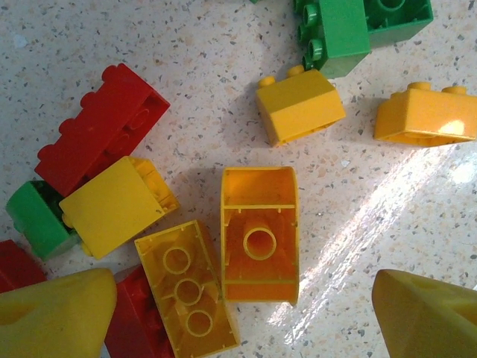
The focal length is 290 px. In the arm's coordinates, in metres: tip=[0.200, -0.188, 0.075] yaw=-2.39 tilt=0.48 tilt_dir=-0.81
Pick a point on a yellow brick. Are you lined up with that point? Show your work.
Yellow brick: at (259, 235)
Where the gripper would land: (243, 262)
Error right in the picture ≈ 0.007 m
Error up in the picture ≈ 0.010 m
Picture right, in the arm's axes = (cos(yaw), sin(yaw)) = (cos(-2.39), sin(-2.39)) = (-0.731, -0.683)
Picture up, in the arm's axes = (-sin(yaw), cos(yaw)) = (0.683, -0.731)
Move = error right * picture right + error up * picture up = 0.007 * (-0.731, -0.683) + 0.010 * (0.683, -0.731) = (0.002, -0.012) m
Target = tip + move = (0.200, -0.188) + (0.002, -0.012) = (0.202, -0.200) m
Length of the move = sqrt(0.002^2 + (-0.012)^2) = 0.012 m
Lined up (within 0.02 m)? 0.012 < 0.02, so yes
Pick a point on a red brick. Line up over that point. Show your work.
Red brick: at (11, 265)
Where the gripper would land: (243, 262)
Error right in the picture ≈ -0.119 m
Error up in the picture ≈ -0.010 m
Picture right, in the arm's axes = (cos(yaw), sin(yaw)) = (cos(-2.39), sin(-2.39)) = (-0.731, -0.683)
Picture up, in the arm's axes = (-sin(yaw), cos(yaw)) = (0.683, -0.731)
Move = error right * picture right + error up * picture up = -0.119 * (-0.731, -0.683) + (-0.010) * (0.683, -0.731) = (0.080, 0.089) m
Target = tip + move = (0.200, -0.188) + (0.080, 0.089) = (0.280, -0.099) m
Length of the move = sqrt(0.080^2 + 0.089^2) = 0.120 m
Lined up before moving (within 0.02 m)? 0.120 >= 0.02, so no
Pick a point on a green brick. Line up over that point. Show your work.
Green brick: at (402, 22)
Where the gripper would land: (243, 262)
Error right in the picture ≈ 0.077 m
Error up in the picture ≈ 0.110 m
Picture right, in the arm's axes = (cos(yaw), sin(yaw)) = (cos(-2.39), sin(-2.39)) = (-0.731, -0.683)
Picture up, in the arm's axes = (-sin(yaw), cos(yaw)) = (0.683, -0.731)
Move = error right * picture right + error up * picture up = 0.077 * (-0.731, -0.683) + 0.110 * (0.683, -0.731) = (0.019, -0.133) m
Target = tip + move = (0.200, -0.188) + (0.019, -0.133) = (0.219, -0.321) m
Length of the move = sqrt(0.019^2 + (-0.133)^2) = 0.134 m
Lined up before moving (within 0.02 m)? 0.134 >= 0.02, so no
